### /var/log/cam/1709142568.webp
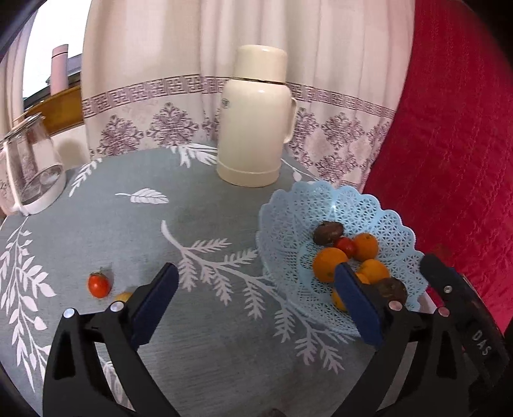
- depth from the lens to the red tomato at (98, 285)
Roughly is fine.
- ~15 centimeters
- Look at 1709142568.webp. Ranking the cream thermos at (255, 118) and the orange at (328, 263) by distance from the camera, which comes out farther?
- the cream thermos
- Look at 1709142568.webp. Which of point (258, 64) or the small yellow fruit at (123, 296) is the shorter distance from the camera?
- the small yellow fruit at (123, 296)
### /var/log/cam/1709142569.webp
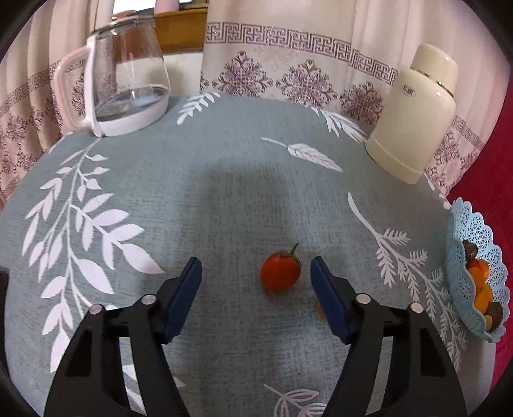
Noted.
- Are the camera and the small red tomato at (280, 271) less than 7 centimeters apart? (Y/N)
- N
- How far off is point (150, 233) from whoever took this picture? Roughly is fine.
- ~14 centimeters
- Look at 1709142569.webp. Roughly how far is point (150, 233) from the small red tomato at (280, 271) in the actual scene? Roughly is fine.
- ~10 centimeters
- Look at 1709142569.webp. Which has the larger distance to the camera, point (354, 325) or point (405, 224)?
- point (405, 224)
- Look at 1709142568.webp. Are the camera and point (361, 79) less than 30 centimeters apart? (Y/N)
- N
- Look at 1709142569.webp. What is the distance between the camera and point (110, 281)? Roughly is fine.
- ~11 centimeters
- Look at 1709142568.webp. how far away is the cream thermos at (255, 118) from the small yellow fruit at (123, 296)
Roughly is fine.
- ~29 centimeters
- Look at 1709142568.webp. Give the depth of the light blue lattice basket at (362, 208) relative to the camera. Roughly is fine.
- ~27 centimeters
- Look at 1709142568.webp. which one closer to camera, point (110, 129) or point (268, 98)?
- point (268, 98)
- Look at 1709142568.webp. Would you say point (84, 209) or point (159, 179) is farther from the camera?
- point (159, 179)
